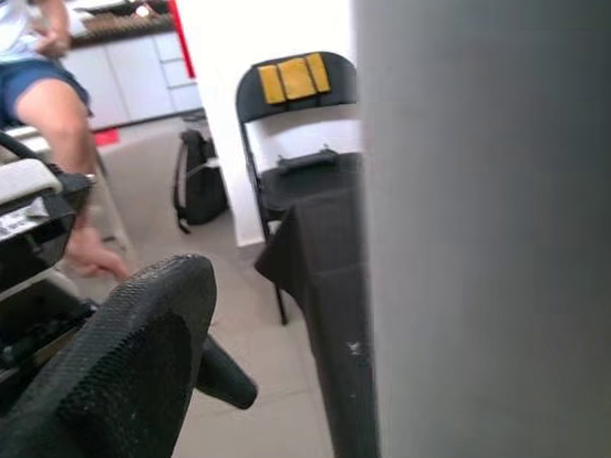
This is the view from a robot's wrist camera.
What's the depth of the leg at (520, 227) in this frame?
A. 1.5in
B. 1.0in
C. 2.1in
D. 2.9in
D

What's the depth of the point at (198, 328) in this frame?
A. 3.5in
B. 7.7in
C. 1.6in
A

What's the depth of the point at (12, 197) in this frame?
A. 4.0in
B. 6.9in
B

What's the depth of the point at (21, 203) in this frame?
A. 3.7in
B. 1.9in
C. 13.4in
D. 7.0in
D

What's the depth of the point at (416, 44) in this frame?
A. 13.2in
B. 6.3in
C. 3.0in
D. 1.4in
C

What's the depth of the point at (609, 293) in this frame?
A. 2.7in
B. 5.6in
A

